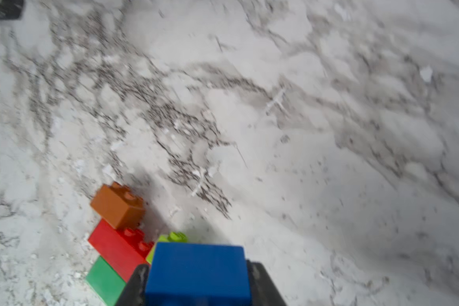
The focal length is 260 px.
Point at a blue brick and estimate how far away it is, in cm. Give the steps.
Position in the image: (199, 284)
Edges: (146, 305), (250, 305)
Size in pixels = 250 - 146 = 104 px
Physical size: about 3.0 cm
Depth = focal length * physical size / size in pixels = 260 * 3.0 / 104 = 7.5 cm
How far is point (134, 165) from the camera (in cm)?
25.0
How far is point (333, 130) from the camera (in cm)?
21.0
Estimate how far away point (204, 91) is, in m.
0.255
